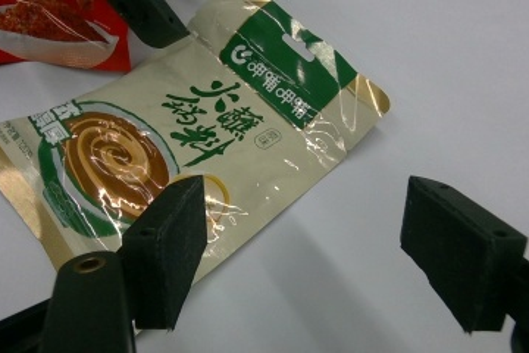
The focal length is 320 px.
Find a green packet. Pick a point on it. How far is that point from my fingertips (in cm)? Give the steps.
Where the fingertips would meet: at (302, 194), depth: about 11.2 cm
Green packet: at (246, 108), depth: about 18.0 cm
Forward = object depth - fingertip depth = 18.0 - 11.2 = 6.8 cm
Right of the fingertips: about -2.6 cm
Down from the fingertips: about -4.5 cm
Distance = sqrt(forward^2 + right^2 + down^2) = sqrt(6.8^2 + (-2.6)^2 + (-4.5)^2) = 8.6 cm
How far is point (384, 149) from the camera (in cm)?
18.3
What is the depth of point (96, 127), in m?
0.147
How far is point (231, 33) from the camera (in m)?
0.195
